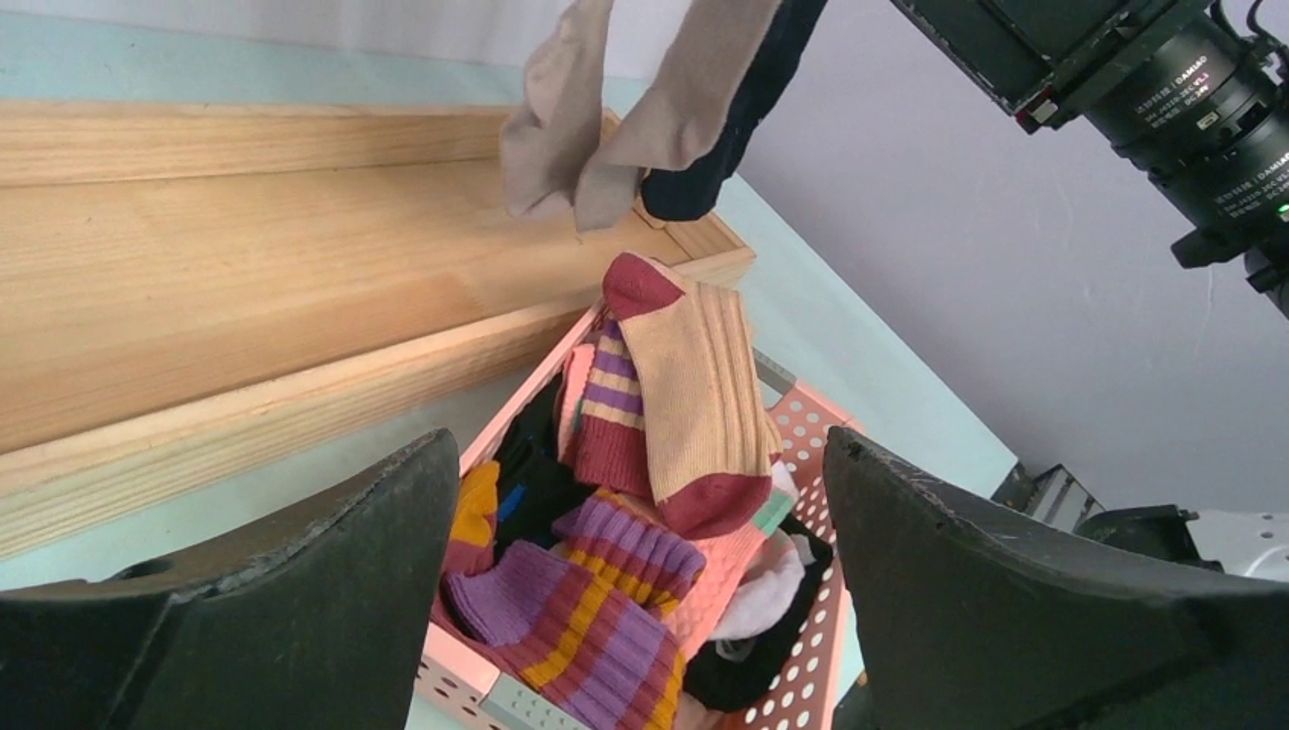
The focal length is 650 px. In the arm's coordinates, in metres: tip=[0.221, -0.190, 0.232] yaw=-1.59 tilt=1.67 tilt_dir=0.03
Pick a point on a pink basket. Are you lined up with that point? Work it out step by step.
Pink basket: at (485, 698)
Spot straight below the gripper: (466, 671)
Error right in the picture ≈ 0.009 m
Error up in the picture ≈ -0.007 m
Picture right, in the arm's axes = (cos(yaw), sin(yaw)) = (cos(-1.59), sin(-1.59)) = (-0.019, -1.000)
Picture up, in the arm's axes = (-sin(yaw), cos(yaw)) = (1.000, -0.019)
Move = error right · picture right + error up · picture up = 0.009 · (-0.019, -1.000) + (-0.007) · (1.000, -0.019) = (-0.007, -0.009) m
New position = tip + move = (0.221, -0.190) + (-0.007, -0.009) = (0.214, -0.199) m
Length of the move = √((-0.007)² + (-0.009)²) = 0.011 m
Lined up (within 0.02 m)? 0.011 < 0.02, so yes
